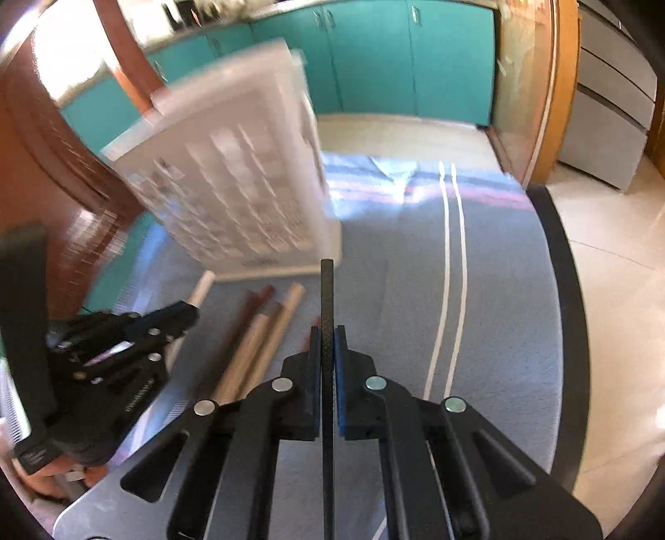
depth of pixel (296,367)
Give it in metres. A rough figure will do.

0.09 metres

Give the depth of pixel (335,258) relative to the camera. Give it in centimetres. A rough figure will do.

21 centimetres

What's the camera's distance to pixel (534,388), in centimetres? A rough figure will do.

11 centimetres

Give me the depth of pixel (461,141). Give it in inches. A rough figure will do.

41 inches

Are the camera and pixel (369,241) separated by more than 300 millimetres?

no

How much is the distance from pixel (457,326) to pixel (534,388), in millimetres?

73 millimetres

